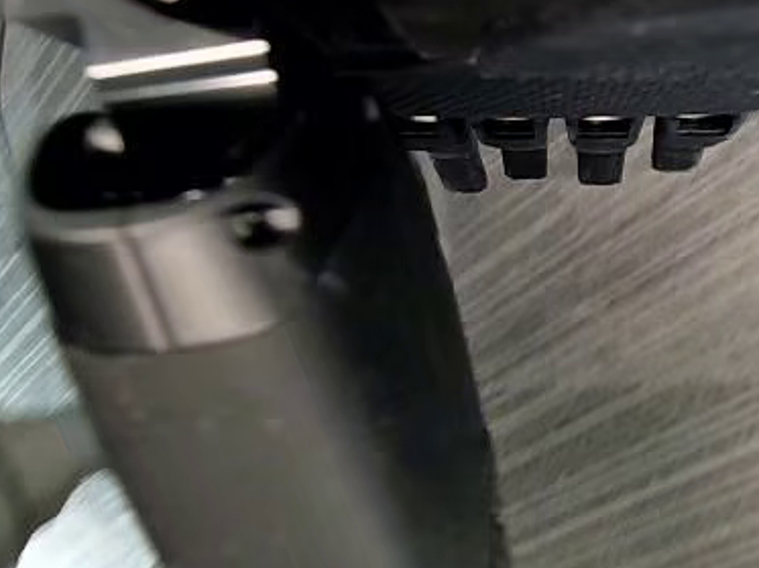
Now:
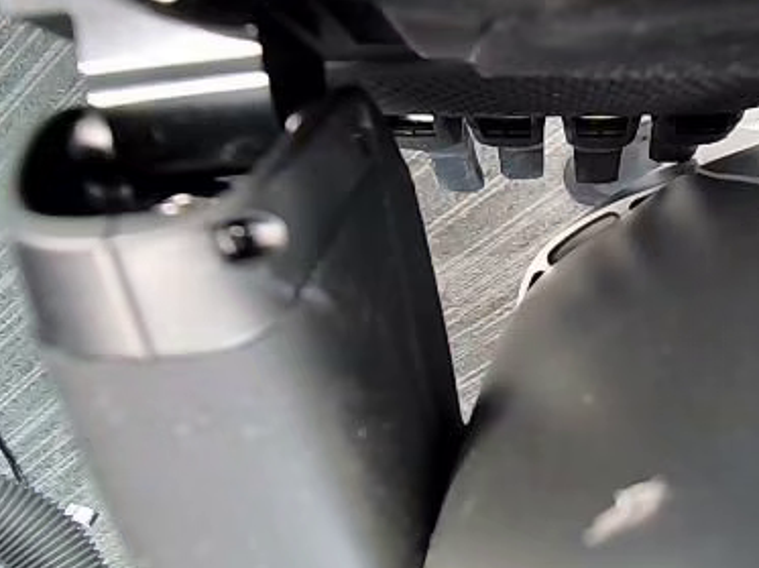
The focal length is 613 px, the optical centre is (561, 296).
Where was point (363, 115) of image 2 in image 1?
on the gripper
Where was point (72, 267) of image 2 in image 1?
moved
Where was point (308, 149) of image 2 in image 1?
on the gripper
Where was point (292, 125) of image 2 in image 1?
on the gripper
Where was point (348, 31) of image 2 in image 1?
on the gripper
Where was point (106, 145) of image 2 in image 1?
on the gripper
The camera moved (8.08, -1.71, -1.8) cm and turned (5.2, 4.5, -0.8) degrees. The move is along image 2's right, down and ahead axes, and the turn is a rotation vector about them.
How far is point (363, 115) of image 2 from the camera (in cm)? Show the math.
Same point in image 1: it moves with the camera, so can't triangulate
Depth ≈ 6.0 cm
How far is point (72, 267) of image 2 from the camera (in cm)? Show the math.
Same point in image 1: it moved, so can't triangulate
Depth ≈ 4.2 cm
